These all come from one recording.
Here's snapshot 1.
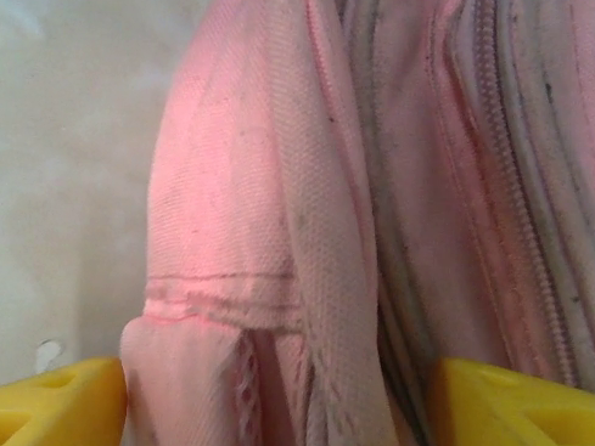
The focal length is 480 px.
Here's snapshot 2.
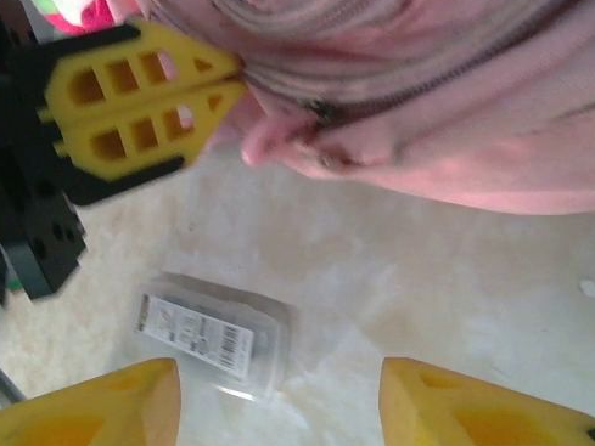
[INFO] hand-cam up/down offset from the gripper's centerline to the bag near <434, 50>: 2 inches up
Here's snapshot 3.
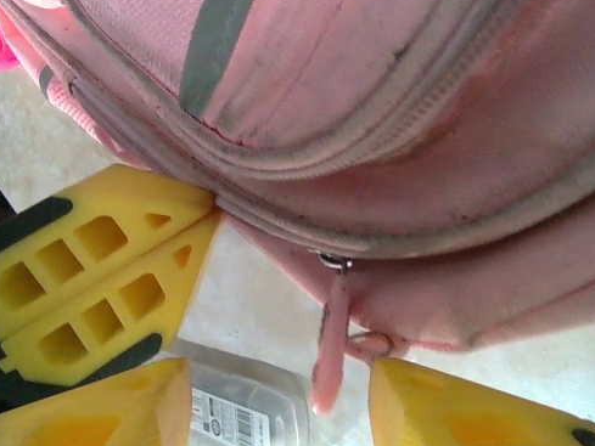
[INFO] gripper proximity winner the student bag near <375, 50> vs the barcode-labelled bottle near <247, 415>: the student bag
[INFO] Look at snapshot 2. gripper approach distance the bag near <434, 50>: 2 inches
